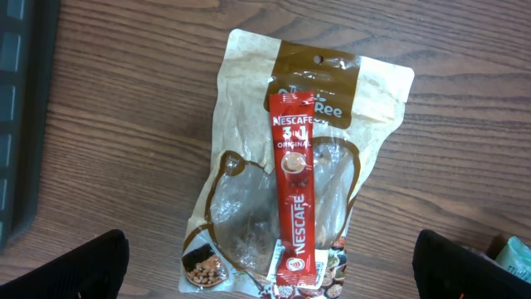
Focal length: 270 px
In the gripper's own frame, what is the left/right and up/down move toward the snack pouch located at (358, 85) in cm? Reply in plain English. It needs 7.5 centimetres right and 2.3 centimetres up.
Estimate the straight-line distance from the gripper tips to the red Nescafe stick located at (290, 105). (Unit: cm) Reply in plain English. About 12.7 centimetres straight-line.
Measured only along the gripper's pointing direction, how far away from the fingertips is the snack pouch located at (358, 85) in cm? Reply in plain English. The snack pouch located at (358, 85) is 14.8 centimetres ahead.
